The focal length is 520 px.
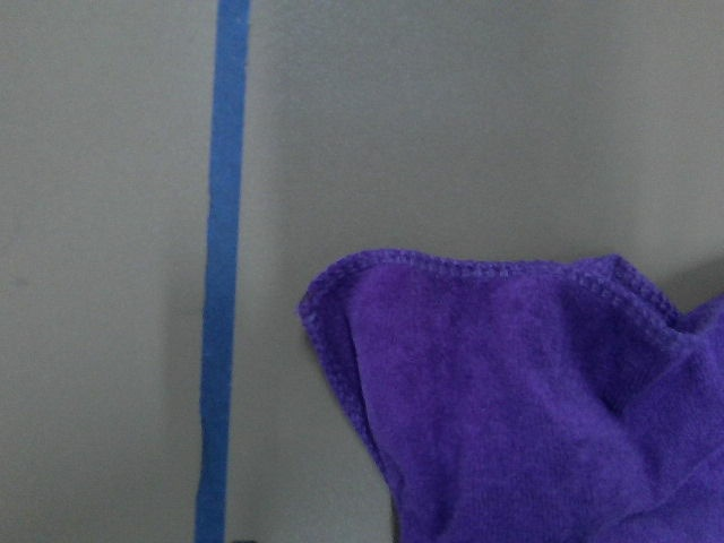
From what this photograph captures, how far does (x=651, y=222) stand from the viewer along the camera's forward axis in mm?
175

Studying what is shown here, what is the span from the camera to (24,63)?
0.529 ft

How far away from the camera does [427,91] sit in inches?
6.61

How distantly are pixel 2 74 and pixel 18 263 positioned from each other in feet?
0.193

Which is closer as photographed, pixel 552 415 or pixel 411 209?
pixel 552 415

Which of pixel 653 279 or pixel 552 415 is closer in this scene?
pixel 552 415

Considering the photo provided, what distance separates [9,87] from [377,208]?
0.395 ft

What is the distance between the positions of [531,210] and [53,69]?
158 mm

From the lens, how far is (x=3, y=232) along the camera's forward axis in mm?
165

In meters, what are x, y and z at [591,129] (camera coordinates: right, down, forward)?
(0.075, -0.046, 0.171)

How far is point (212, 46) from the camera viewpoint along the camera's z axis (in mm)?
164

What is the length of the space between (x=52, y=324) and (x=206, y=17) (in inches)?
4.29

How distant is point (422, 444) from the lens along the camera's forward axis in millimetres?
154

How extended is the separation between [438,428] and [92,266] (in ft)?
0.393

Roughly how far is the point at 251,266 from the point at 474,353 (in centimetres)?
7.6

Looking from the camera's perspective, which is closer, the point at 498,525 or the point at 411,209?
the point at 498,525

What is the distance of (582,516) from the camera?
141 mm

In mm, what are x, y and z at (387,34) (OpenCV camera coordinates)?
(8, -75, 166)

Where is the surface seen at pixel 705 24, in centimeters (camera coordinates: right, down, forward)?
(11.2, -8.0, 17.0)

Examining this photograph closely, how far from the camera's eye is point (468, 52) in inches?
6.59

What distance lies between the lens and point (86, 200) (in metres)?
0.166
